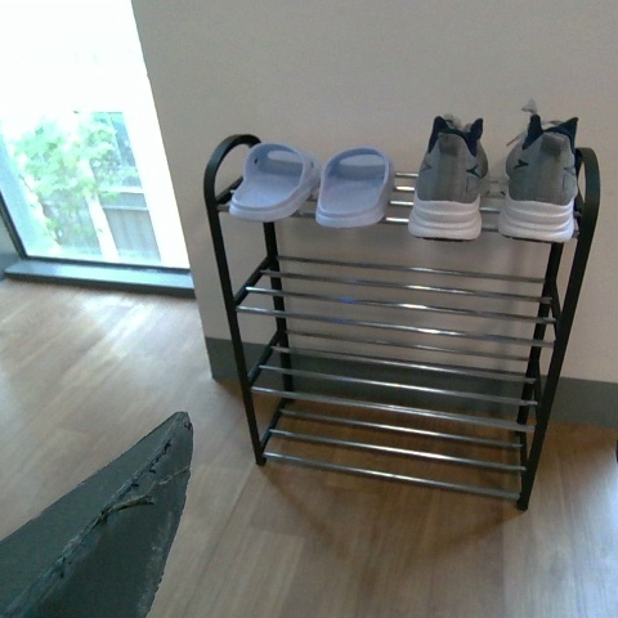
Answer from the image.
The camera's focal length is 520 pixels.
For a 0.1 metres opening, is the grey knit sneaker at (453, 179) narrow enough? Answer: Yep
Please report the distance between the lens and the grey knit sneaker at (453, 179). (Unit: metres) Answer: 0.574 metres, roughly.
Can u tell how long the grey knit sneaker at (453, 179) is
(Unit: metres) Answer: It's 0.126 metres long.
